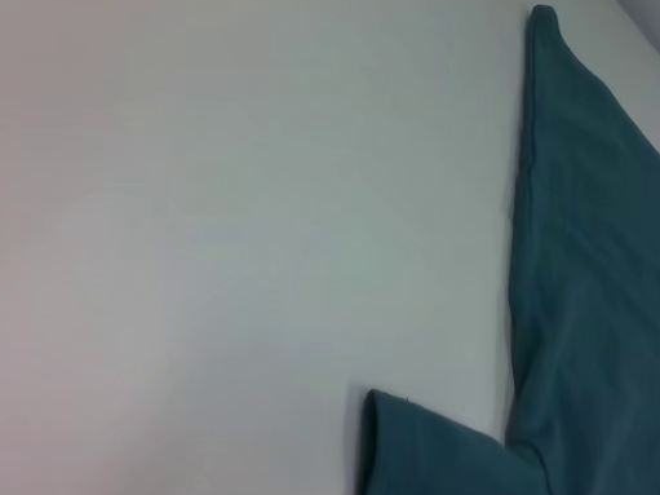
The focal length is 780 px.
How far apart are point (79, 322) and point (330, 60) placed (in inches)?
7.63

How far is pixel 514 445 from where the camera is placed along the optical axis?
30.0cm

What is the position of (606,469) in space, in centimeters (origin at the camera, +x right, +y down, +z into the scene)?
(11.7, 9.4, 33.4)

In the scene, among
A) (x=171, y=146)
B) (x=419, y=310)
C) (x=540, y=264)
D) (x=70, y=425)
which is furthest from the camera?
(x=540, y=264)

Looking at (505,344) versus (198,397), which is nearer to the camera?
(198,397)

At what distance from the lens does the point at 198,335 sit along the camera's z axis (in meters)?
0.217

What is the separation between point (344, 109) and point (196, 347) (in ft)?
0.506

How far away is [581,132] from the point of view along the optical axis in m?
0.538

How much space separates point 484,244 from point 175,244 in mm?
181

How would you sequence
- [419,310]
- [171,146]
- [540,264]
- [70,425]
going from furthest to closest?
1. [540,264]
2. [419,310]
3. [171,146]
4. [70,425]

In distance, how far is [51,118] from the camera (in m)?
0.218

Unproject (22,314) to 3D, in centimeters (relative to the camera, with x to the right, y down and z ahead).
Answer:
(-7.1, 1.5, 18.4)

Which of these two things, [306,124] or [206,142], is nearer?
[206,142]

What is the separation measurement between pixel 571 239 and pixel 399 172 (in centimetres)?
14.7

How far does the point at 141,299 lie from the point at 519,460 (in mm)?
162

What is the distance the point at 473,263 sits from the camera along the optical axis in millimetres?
348

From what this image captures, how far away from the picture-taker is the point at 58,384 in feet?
0.595

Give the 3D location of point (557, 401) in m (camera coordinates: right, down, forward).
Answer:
(0.096, 0.065, 0.332)

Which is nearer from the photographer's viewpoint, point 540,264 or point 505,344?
point 505,344

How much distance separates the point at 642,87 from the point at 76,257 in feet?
2.234

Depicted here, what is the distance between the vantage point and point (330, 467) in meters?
0.227

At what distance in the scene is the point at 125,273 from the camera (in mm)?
210

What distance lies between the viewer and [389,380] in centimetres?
26.6
